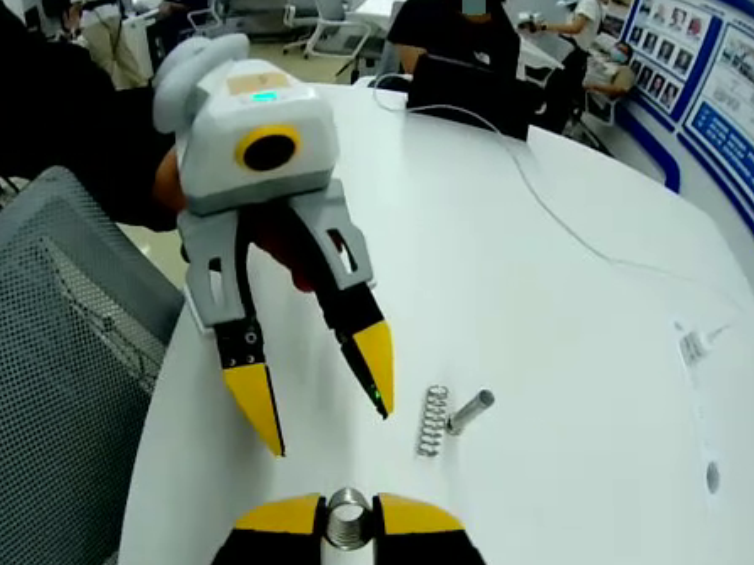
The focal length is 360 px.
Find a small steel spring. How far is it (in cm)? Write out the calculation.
Pixel: (436, 405)
Edge pixels: (426, 456), (440, 386)
Apparent span = √((440 - 426)² + (456 - 386)²) = 71 px
Real span ≈ 5.2 cm
Depth = focal length · real span / apparent span = 360 · 5.2 / 71 = 26.4 cm
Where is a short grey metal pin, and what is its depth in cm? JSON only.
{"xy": [484, 400], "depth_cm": 20.0}
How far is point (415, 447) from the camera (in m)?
0.241
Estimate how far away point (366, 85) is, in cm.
101.1
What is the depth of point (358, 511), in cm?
11.4
